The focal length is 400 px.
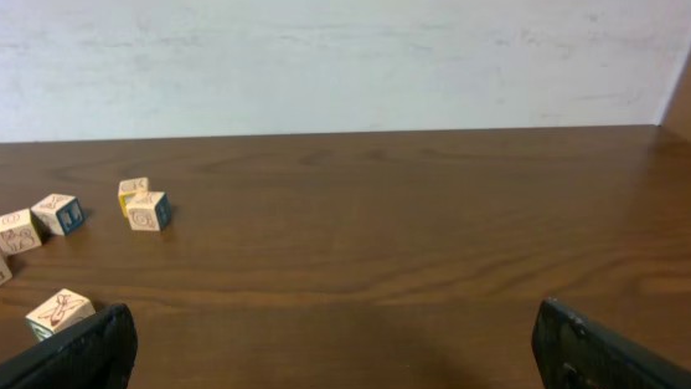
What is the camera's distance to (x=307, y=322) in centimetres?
30.5

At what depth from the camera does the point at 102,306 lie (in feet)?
1.028

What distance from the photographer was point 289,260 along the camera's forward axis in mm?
365

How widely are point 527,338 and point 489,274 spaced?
67 millimetres

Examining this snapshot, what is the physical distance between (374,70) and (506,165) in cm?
21.8

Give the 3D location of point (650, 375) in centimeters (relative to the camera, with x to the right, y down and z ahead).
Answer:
(4.7, 2.8, 6.5)

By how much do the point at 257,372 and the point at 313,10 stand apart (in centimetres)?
43.3

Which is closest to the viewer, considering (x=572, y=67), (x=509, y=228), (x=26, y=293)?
(x=26, y=293)

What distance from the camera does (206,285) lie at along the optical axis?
13.23 inches

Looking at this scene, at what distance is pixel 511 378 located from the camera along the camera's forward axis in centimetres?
26.9

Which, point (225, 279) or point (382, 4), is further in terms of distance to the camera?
point (382, 4)

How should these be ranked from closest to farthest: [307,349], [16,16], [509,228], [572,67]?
1. [307,349]
2. [509,228]
3. [16,16]
4. [572,67]

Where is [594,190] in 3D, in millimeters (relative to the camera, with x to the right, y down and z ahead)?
(287, -4, 475)

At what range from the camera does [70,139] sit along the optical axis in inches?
22.66

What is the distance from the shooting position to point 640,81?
0.608m

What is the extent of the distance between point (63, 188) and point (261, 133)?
0.263 m

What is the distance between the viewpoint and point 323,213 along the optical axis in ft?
1.405

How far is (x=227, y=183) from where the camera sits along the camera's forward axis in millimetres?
480

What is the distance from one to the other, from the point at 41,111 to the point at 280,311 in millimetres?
498

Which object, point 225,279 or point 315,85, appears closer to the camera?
point 225,279

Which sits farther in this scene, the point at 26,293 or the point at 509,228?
the point at 509,228

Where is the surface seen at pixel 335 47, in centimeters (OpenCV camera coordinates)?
(-1.4, -19.8, 54.0)

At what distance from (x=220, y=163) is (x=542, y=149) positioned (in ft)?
1.437
